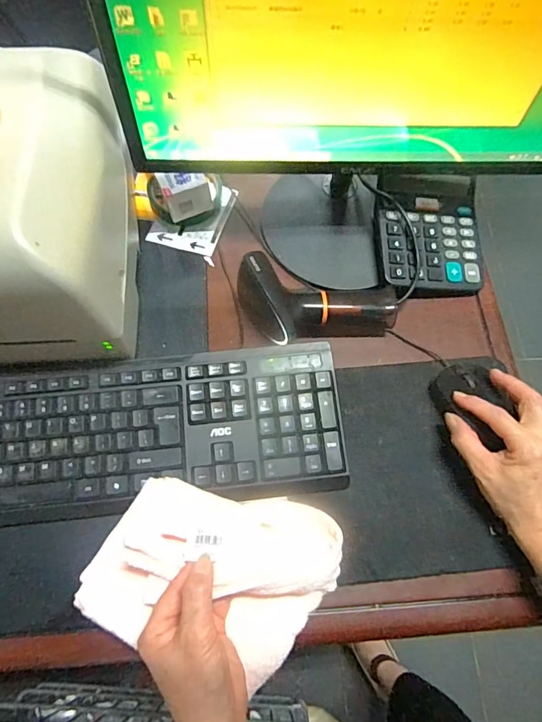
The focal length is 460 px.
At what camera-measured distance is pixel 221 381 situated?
0.432m

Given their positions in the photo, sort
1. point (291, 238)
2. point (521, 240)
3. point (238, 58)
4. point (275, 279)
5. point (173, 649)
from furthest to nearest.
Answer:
point (521, 240), point (291, 238), point (275, 279), point (238, 58), point (173, 649)

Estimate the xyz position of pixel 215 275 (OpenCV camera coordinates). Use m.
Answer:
(-0.062, -0.095, 0.512)

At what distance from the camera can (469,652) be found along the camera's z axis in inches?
39.31

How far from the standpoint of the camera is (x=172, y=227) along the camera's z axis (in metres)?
0.534

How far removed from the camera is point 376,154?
441 millimetres

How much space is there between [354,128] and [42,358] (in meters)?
0.350

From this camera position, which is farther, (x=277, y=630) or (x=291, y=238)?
(x=291, y=238)

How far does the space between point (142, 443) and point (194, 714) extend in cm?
20.3

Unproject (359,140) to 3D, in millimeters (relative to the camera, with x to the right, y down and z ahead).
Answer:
(82, -205, 430)

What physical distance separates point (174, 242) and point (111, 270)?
147 mm

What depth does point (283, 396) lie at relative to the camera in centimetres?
43.0

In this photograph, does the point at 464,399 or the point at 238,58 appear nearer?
the point at 238,58

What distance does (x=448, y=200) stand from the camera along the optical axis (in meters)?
0.517

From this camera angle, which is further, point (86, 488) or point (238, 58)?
point (86, 488)

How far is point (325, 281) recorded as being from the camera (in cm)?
51.8

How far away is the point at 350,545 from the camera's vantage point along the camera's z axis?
0.409 meters

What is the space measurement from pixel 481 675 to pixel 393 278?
94.8cm

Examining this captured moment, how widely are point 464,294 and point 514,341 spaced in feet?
3.131

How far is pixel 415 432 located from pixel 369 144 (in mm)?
277

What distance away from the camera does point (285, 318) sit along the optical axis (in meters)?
0.443

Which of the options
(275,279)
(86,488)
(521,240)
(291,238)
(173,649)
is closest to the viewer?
(173,649)

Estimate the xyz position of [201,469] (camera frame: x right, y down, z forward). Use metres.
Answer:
(-0.062, 0.096, 0.411)
